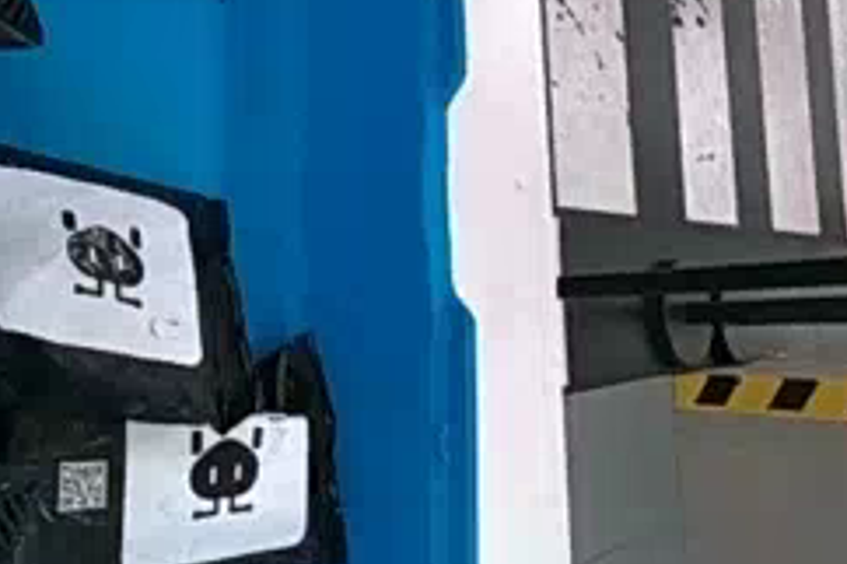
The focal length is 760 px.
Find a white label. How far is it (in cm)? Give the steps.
Position in the image: (89, 243)
Opposite edges: (79, 344), (106, 188)
Apparent size = √((106 - 79)² + (344 - 188)²) = 158 px
Actual size ≈ 4.6 cm
Depth = focal length × actual size / apparent size = 760 × 4.6 / 158 = 22.1 cm
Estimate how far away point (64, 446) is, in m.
0.218
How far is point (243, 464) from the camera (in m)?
0.251
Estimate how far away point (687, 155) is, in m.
2.342
